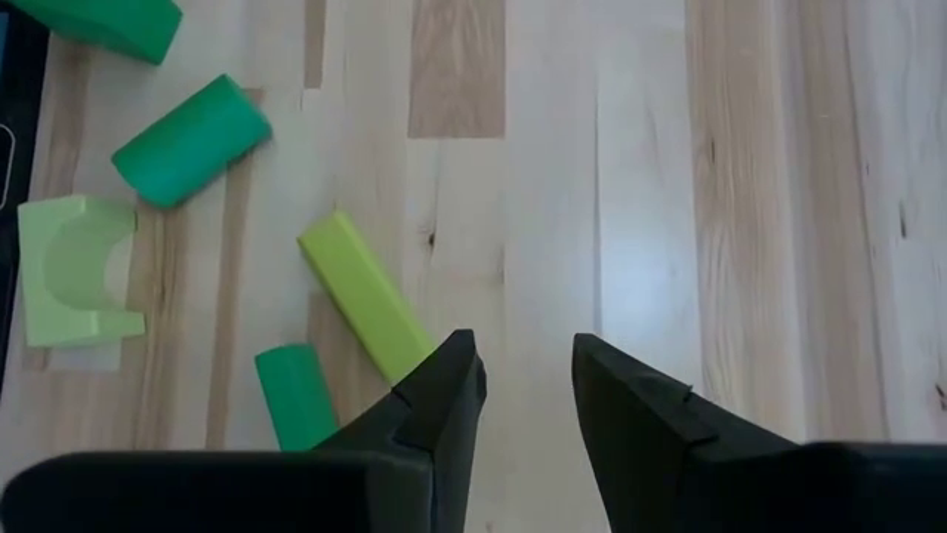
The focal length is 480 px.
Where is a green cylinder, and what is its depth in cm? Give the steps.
Position in the image: (179, 154)
Opposite edges: (135, 188), (251, 99)
Apparent size = sqrt((251 - 135)^2 + (188 - 99)^2) = 146 px
Physical size ≈ 6.2 cm
Depth = focal length * physical size / apparent size = 480 * 6.2 / 146 = 20.4 cm
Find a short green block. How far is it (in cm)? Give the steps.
Position in the image: (74, 227)
Opposite edges: (74, 196), (86, 343)
Apparent size = sqrt((86 - 74)^2 + (343 - 196)^2) = 147 px
Physical size ≈ 6.2 cm
Depth = focal length * physical size / apparent size = 480 * 6.2 / 147 = 20.2 cm
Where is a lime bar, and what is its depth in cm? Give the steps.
Position in the image: (382, 320)
Opposite edges: (342, 313), (390, 281)
Apparent size = sqrt((390 - 342)^2 + (313 - 281)^2) = 58 px
Physical size ≈ 2.4 cm
Depth = focal length * physical size / apparent size = 480 * 2.4 / 58 = 19.9 cm
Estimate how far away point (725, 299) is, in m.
0.214
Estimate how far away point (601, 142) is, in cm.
22.5
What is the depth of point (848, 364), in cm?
20.8
